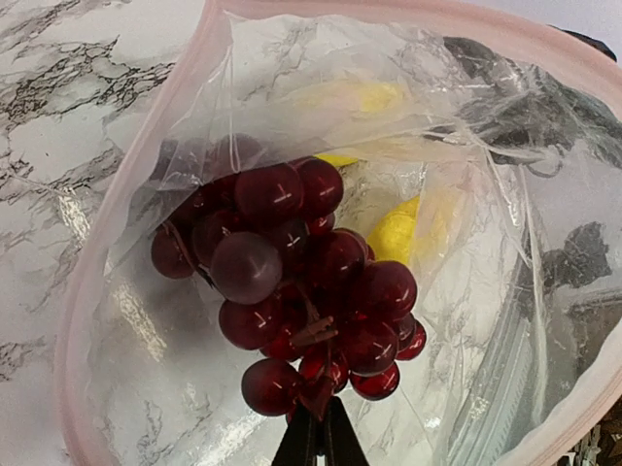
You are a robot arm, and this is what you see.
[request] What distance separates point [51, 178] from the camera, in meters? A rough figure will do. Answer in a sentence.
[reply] From where the picture was taken, point [51, 178] is about 0.13 meters away.
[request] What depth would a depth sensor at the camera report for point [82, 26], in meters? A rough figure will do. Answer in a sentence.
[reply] The depth of point [82, 26] is 0.15 meters.
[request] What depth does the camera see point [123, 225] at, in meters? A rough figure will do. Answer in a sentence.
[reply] The distance between the lens and point [123, 225] is 0.15 meters.
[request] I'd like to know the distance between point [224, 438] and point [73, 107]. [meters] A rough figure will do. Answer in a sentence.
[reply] The actual distance between point [224, 438] and point [73, 107] is close to 0.20 meters.
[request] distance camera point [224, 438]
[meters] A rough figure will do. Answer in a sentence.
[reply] From the viewpoint of this photo, point [224, 438] is 0.15 meters away.
